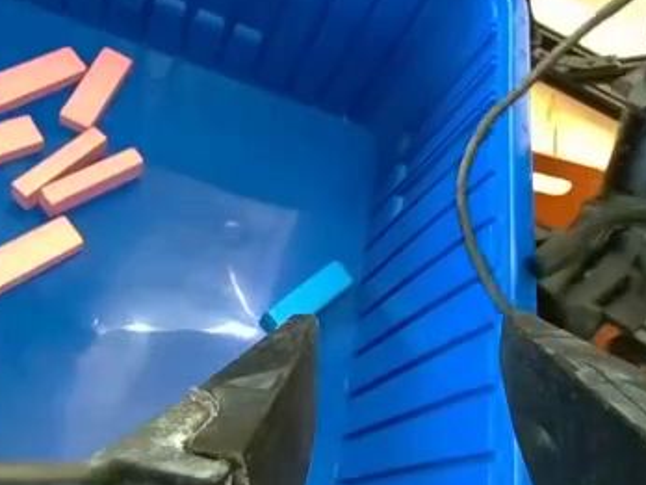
How far does the spot at (234, 144) lie from the point of view of this shot (inches)? Reply in plain English. The spot at (234, 144) sits about 20.1 inches away.
What is the Euclidean distance between the spot at (10, 34) and the spot at (372, 134) (inches)? Reply in plain English. I get 12.0 inches.
what's the gap in depth from the spot at (490, 242) to the spot at (372, 134)
Report lengths in inches. Reply in plain English. Around 8.7 inches, I think.
Range to the spot at (303, 164) (inches)? Reply in plain English. Looks like 20.6 inches.
Tell me the distance between the camera and the spot at (116, 21). Report lengths in inches. Reply in plain English. About 19.7 inches from the camera.
Estimate depth: the spot at (10, 34). Report lengths in inches. Reply in plain English. About 19.0 inches.
Depth reading at the spot at (167, 246) (inches)? Reply in plain English. Maybe 18.0 inches.
